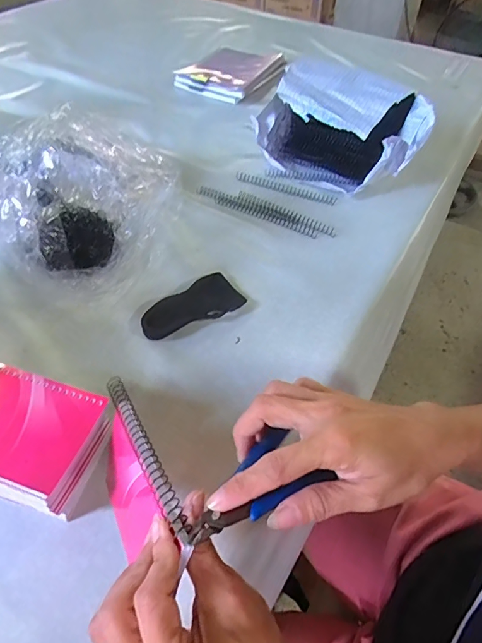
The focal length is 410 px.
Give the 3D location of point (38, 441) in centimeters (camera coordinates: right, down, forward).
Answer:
(-15.2, 9.0, 31.2)

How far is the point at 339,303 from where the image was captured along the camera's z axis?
0.499 m

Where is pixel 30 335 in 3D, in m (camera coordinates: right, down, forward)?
(-0.237, 0.015, 0.466)

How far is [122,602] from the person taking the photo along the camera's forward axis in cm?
20.8

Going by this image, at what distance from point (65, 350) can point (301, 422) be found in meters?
0.305

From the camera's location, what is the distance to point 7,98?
2.767ft

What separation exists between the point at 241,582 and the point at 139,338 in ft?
0.938

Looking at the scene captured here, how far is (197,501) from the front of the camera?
24.2 cm

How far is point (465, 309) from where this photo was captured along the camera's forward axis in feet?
4.907

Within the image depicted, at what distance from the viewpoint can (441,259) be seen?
159.7cm

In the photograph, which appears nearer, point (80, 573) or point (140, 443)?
point (140, 443)

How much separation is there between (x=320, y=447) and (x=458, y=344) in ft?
4.483

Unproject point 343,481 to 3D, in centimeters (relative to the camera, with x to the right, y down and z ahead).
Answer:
(6.0, 9.3, 24.2)

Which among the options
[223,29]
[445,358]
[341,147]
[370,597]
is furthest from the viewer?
[445,358]

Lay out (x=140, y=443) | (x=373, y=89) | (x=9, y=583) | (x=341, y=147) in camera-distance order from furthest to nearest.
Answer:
1. (x=341, y=147)
2. (x=373, y=89)
3. (x=9, y=583)
4. (x=140, y=443)

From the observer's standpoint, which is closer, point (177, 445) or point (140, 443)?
point (140, 443)

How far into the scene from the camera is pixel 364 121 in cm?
55.0

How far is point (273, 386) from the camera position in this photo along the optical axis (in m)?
0.287

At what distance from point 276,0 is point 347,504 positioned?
6.436ft

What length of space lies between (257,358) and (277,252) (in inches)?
6.56

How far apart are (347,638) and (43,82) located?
1.058 m

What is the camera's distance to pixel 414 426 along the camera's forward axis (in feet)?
0.850

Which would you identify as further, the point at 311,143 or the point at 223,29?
the point at 223,29
